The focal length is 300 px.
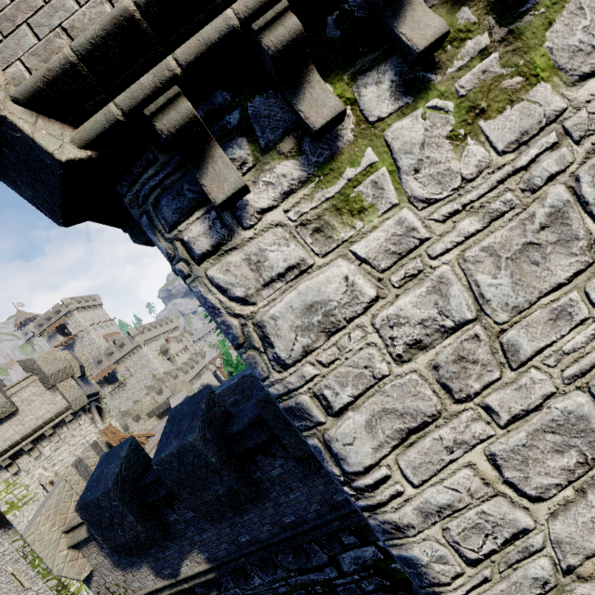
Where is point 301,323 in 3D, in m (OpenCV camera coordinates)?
(0.04, 0.23, 2.70)

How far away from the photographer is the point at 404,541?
292 centimetres

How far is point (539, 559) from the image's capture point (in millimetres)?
2898

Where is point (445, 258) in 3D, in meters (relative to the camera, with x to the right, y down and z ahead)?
(1.32, -0.34, 2.65)

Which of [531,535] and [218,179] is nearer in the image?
[218,179]

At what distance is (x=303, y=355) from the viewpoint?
2.73 meters

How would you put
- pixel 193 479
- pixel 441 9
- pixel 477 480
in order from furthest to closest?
pixel 193 479 → pixel 477 480 → pixel 441 9

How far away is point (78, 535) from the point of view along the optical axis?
25.2ft

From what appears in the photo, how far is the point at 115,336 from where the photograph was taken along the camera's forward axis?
75.0m

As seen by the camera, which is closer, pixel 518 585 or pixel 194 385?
pixel 518 585

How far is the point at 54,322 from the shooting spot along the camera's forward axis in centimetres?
6769

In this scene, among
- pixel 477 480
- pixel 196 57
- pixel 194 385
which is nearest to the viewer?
pixel 196 57

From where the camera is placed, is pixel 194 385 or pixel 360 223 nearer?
pixel 360 223

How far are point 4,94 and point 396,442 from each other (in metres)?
4.09

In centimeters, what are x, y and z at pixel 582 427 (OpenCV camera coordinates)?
(267, 121, 279)

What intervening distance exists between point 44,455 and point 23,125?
20.3m

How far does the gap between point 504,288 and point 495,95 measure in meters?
1.66

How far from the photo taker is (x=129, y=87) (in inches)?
85.3

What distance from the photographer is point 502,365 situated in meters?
2.74

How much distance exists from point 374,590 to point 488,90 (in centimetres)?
974

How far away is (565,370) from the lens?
2.74 m

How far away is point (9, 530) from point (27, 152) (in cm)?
2512

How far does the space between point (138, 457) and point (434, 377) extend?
7738 millimetres
